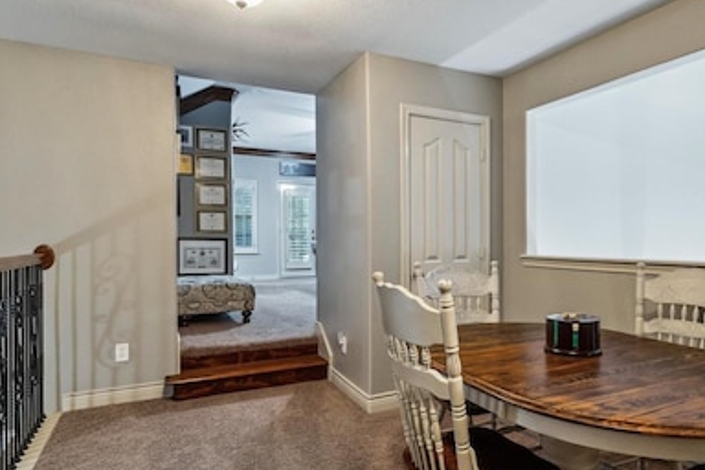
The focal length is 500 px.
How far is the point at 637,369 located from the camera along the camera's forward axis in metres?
1.57

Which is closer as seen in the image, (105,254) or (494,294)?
(494,294)

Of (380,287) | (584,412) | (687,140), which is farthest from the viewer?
(687,140)

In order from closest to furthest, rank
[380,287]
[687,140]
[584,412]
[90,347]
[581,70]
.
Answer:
[584,412] → [380,287] → [687,140] → [581,70] → [90,347]

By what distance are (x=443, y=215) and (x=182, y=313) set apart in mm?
3201

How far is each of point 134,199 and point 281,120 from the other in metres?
4.32

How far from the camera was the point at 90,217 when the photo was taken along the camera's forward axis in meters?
3.80

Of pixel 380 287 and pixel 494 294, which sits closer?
pixel 380 287

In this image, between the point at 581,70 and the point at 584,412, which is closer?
the point at 584,412

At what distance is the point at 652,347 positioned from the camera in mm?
1847

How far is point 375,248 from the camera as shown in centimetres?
347

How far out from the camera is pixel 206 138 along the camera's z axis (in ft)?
25.6

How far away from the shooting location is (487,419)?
2620 millimetres

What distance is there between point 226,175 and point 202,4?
502 centimetres

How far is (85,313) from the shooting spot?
12.5ft

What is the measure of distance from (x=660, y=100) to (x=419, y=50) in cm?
158

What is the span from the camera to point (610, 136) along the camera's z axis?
312 centimetres

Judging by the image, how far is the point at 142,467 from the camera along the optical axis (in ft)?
9.16

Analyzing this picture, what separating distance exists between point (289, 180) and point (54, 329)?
7355 millimetres

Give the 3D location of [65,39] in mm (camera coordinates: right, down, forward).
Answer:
(-1789, -1251, 3562)

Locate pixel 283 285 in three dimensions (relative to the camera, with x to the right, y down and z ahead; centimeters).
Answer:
(-120, 95, 972)

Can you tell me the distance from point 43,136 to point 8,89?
34 cm

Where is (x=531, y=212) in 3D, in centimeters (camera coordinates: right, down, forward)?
(137, -17, 364)
